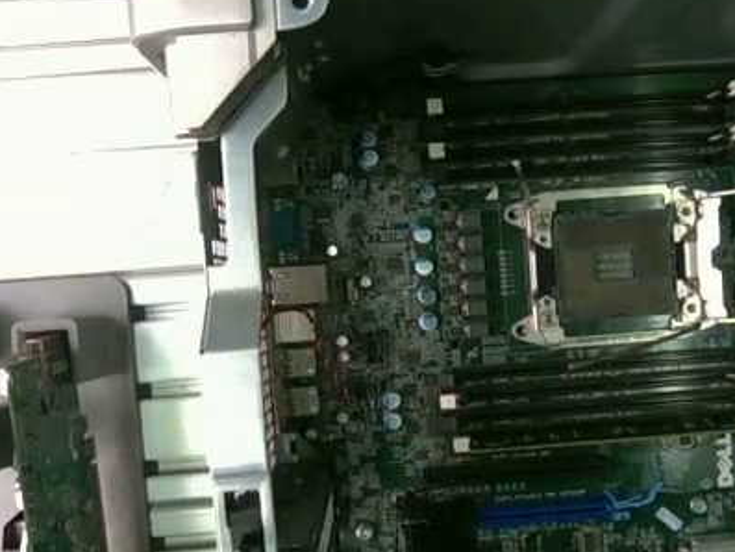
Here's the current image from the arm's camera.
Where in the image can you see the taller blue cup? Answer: No taller blue cup in view, so I can't say.
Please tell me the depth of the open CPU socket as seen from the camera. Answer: ~13.7 in
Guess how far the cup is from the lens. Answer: I don't see any cup in this image.
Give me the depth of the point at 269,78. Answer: ~8.6 in
